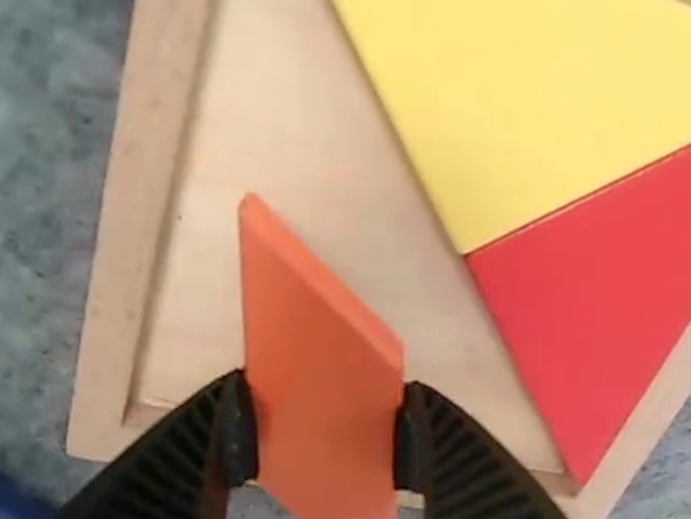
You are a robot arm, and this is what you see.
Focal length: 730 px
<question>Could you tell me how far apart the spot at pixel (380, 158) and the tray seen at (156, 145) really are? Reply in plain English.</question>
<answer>My estimate is 0.039m.</answer>
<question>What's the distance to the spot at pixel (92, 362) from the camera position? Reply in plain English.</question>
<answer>That's 0.144m.</answer>
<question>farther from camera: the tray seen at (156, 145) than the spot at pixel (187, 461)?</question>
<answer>yes</answer>
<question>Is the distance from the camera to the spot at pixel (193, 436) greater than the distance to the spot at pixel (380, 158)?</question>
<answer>no</answer>
